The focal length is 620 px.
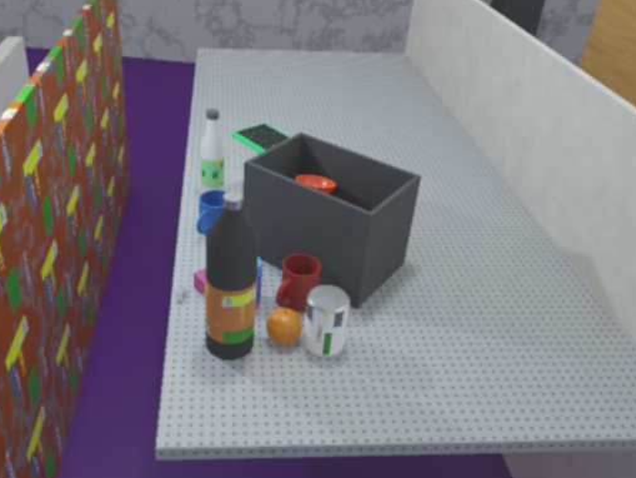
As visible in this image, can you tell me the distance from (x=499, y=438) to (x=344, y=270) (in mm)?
393

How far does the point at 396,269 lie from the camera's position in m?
1.370

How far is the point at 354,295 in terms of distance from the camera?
48.96 inches

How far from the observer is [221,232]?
0.975 metres

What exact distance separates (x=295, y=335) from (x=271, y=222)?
266 mm

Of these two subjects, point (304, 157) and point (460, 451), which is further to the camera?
point (304, 157)

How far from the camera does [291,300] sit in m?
1.217

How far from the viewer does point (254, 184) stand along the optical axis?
126.8 cm

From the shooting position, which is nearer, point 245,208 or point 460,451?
point 460,451

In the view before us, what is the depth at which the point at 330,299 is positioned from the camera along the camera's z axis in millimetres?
1100

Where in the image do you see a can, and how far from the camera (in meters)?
[325, 320], 1.088 meters

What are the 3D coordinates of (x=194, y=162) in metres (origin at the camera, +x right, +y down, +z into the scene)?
(-0.343, -0.212, 1.695)

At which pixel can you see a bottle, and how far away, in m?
(230, 282), 1.009 m

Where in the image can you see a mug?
(298, 284)

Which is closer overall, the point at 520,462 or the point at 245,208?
the point at 245,208

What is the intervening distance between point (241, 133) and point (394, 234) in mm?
745

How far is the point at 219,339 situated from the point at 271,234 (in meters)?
0.296

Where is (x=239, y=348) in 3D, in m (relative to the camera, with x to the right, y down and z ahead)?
(-0.139, 0.191, 1.099)

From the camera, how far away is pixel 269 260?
134.3cm

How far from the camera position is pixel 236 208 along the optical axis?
37.99 inches
